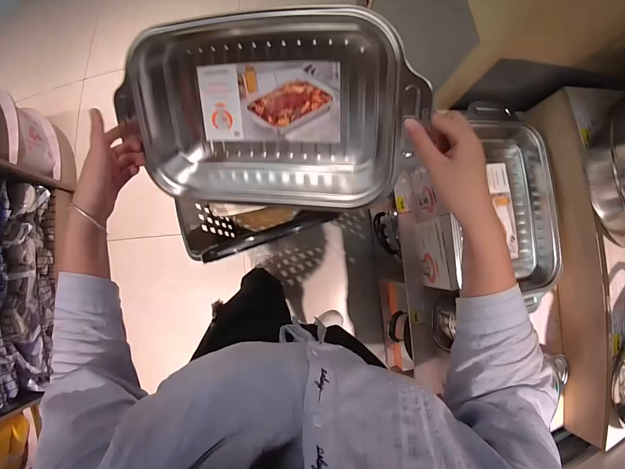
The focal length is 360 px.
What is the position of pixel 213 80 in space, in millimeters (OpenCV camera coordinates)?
(-125, -189, 406)

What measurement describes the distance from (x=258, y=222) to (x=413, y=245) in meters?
0.528

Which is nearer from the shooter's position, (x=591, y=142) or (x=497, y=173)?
(x=591, y=142)

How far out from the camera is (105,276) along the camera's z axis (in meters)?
0.366

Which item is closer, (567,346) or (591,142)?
(591,142)

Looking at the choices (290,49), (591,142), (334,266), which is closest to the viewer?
(290,49)

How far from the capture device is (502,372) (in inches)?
12.35

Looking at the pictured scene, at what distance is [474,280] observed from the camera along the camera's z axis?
331 millimetres

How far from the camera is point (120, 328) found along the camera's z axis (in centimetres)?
37.4

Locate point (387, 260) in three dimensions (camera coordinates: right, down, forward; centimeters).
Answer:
(29.1, 10.1, 138.3)

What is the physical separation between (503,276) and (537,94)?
1.354 ft

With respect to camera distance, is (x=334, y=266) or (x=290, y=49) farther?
(x=334, y=266)

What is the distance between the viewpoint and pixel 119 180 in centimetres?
39.9

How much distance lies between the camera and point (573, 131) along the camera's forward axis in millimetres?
482

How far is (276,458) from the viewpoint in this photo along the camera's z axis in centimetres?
20.5

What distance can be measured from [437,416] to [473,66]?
476mm

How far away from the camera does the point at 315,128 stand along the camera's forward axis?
42.4cm

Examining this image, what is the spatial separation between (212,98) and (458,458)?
0.467m

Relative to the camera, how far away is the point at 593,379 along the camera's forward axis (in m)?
0.494

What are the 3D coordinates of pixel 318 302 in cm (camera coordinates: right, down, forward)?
(2.0, 26.3, 138.1)

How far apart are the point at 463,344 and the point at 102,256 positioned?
0.411 metres

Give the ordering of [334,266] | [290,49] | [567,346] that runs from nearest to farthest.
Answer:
[290,49]
[567,346]
[334,266]

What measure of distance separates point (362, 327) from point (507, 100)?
41.01 inches
